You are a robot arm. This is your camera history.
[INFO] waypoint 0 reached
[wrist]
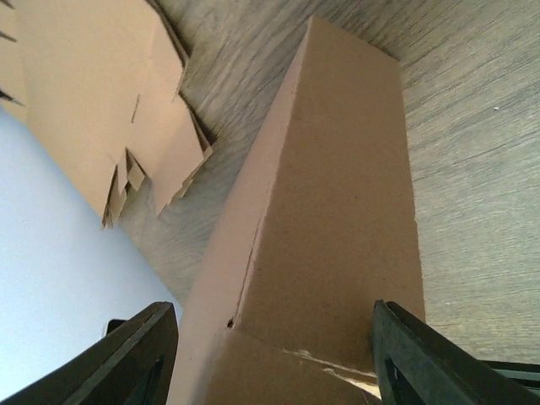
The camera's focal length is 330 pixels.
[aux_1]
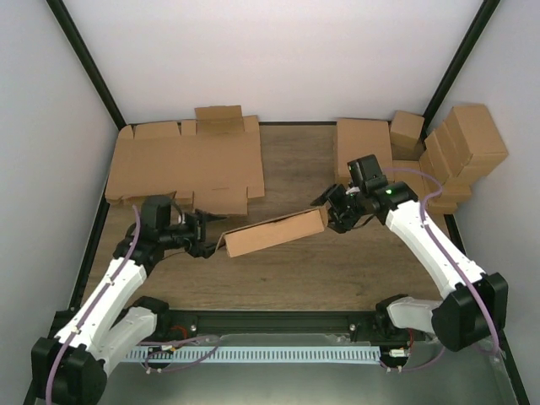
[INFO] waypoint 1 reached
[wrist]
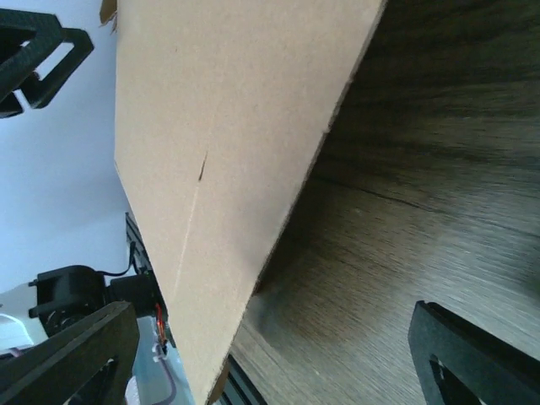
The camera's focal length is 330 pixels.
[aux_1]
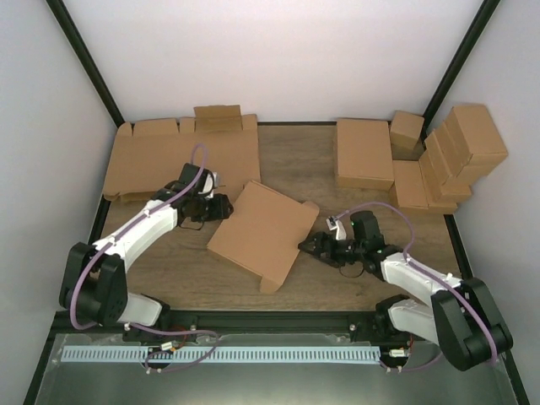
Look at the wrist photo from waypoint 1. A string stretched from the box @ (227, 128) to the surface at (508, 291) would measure 0.111 m.
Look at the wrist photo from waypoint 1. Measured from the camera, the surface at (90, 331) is 0.073 m away.
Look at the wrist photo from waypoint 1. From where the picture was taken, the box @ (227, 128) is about 0.127 m away.
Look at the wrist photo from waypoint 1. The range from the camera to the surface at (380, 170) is 0.143 m.
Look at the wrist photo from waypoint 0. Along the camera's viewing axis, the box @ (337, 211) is 0.122 m out.
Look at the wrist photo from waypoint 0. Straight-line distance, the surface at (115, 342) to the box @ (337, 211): 0.083 m.
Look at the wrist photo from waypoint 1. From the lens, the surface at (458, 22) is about 0.111 m away.
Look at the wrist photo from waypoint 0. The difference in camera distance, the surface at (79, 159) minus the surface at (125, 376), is 0.569 m.
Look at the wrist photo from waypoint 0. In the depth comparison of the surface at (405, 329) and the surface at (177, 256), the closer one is the surface at (405, 329).
